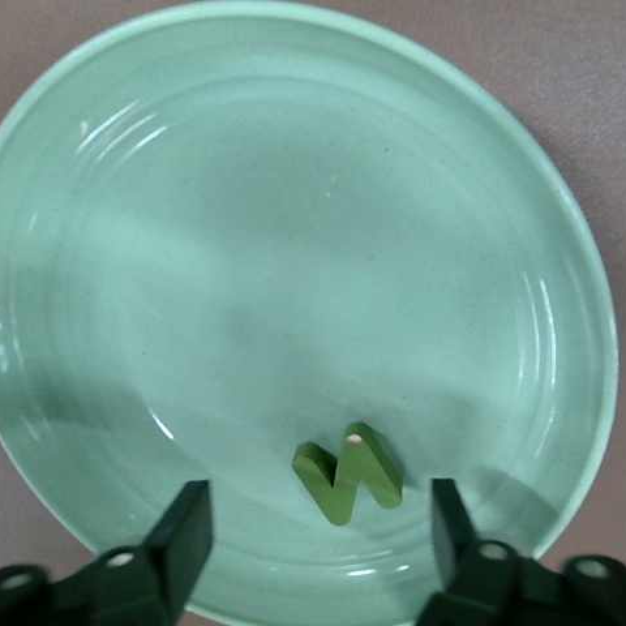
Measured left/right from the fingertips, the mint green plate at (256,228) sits 2.0cm to the left.
